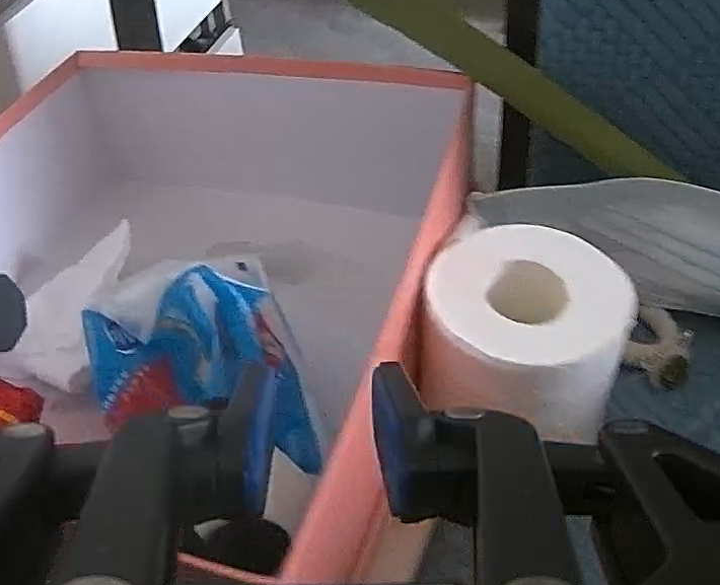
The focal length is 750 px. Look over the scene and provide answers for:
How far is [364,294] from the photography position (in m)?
0.484

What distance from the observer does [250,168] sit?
1.801ft

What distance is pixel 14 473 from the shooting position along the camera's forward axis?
79 millimetres

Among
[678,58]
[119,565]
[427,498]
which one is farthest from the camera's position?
[678,58]

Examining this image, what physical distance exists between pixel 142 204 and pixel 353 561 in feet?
1.184

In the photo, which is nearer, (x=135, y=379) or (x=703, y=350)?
(x=135, y=379)

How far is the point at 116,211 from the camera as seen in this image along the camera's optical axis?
56.4 centimetres

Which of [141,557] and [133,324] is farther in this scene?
[133,324]

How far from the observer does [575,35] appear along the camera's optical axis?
0.422 m

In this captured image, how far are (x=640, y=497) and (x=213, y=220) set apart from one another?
1.627 feet

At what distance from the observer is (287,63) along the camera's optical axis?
0.491 m

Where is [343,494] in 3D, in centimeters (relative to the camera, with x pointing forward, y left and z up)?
(27.1, 0.6, -7.4)

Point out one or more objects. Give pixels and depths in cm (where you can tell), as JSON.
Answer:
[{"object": "red packet", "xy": [8, 400], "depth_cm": 41.3}, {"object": "white tissue", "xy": [74, 304]}, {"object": "toilet paper roll", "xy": [525, 324], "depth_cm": 34.7}, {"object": "blue tissue pack", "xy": [186, 355], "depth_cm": 37.5}, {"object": "face mask", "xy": [642, 243], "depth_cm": 42.2}, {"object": "green long-handled brush", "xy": [591, 152], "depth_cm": 42.6}]

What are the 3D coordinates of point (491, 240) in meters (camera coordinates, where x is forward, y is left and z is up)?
(0.366, -0.064, 0.025)

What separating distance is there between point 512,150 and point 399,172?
0.261 feet

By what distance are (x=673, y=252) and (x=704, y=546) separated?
1.252 feet

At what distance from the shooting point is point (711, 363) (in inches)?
16.53

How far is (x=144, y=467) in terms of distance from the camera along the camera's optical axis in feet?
0.270
